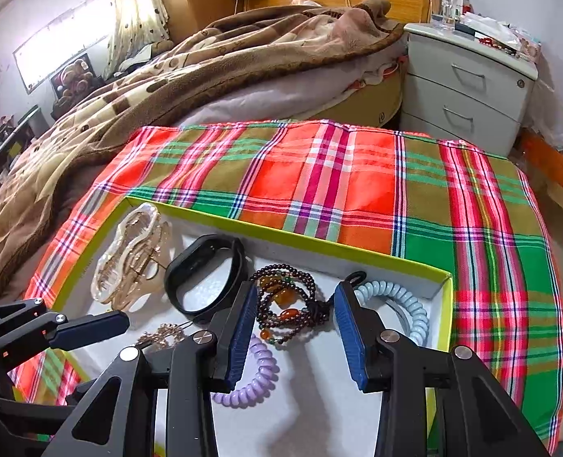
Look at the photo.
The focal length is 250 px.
Is the grey drawer cabinet at [466, 87] further away from the camera than the gold rhinestone hairpin at [160, 333]? Return a boolean.
True
Tell me the distance between the grey drawer cabinet at [466, 87] and the brown blanket at [172, 74]. Give it in cm. Answer in a sentence.
A string stretched from the grey drawer cabinet at [466, 87] to the brown blanket at [172, 74] would measure 90.4 cm.
Now find how far pixel [237, 92] is from the plaid cloth at [336, 180]. Give it in cm. Answer in a sentence.
The estimated distance from pixel [237, 92] to the plaid cloth at [336, 180] is 35.8 cm.
In terms of distance to the camera, which is greater: the brown blanket at [172, 74] or the plaid cloth at [336, 180]? Answer in a sentence.
Between the brown blanket at [172, 74] and the plaid cloth at [336, 180], the one lying at greater depth is the brown blanket.
Does pixel [387, 178] lie farther from the camera than pixel [468, 260]? Return a boolean.
True
In this image, which is closer: pixel [466, 310] or pixel [377, 184]? Answer in a sentence.
Of pixel [466, 310] and pixel [377, 184], the shallower in depth is pixel [466, 310].
Check whether the distance from the camera to pixel [103, 259] is below 8.6 cm. Return a boolean.
False
